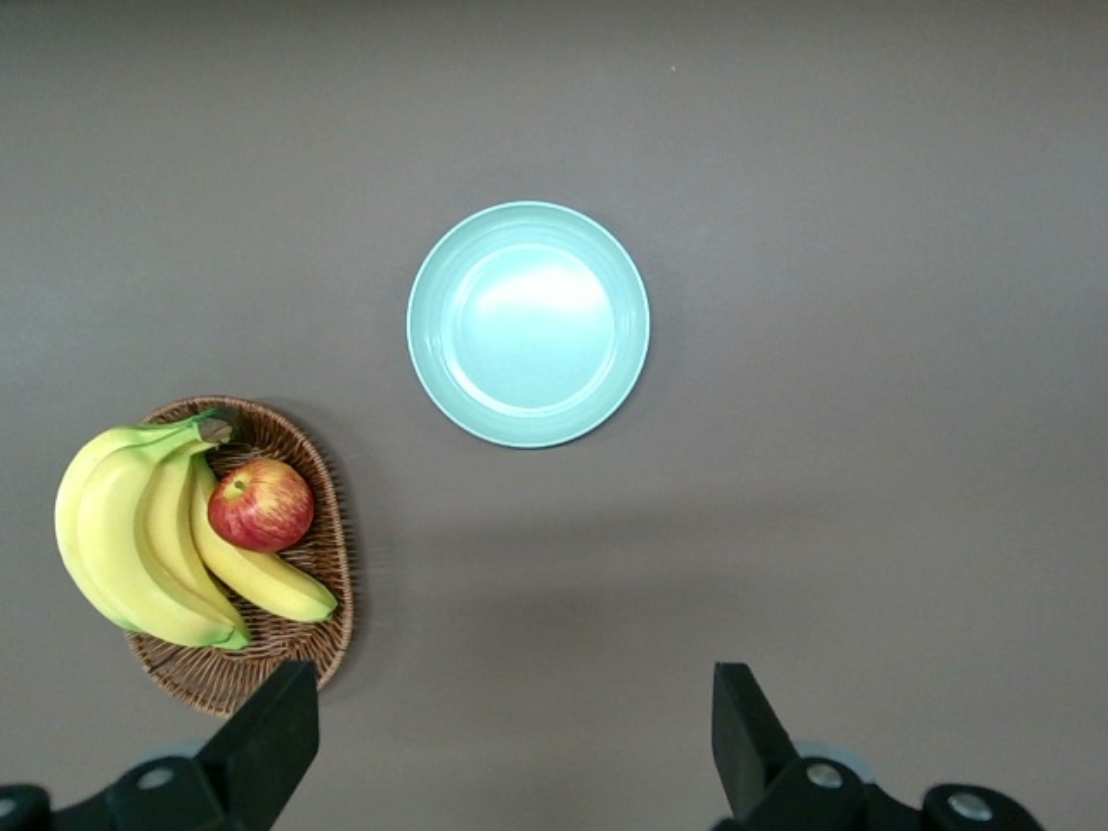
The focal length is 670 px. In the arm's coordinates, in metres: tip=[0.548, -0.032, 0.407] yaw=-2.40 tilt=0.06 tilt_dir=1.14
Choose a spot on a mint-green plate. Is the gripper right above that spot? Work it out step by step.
Mint-green plate: pixel (528, 312)
Spot straight below the gripper: (572, 442)
Error right in the picture ≈ -0.035 m
Error up in the picture ≈ 0.111 m
Picture right, in the arm's axes = (cos(yaw), sin(yaw)) = (cos(-2.40), sin(-2.40)) = (-0.737, -0.675)
Picture up, in the arm's axes = (-sin(yaw), cos(yaw)) = (0.675, -0.737)
Move = error right × picture right + error up × picture up = -0.035 × (-0.737, -0.675) + 0.111 × (0.675, -0.737) = (0.101, -0.058) m
Target = tip + move = (0.548, -0.032) + (0.101, -0.058) = (0.649, -0.090) m
Distance to move = √(0.101² + (-0.058)²) = 0.116 m
Lined up (within 0.02 m)? 0.116 ≥ 0.02, so no
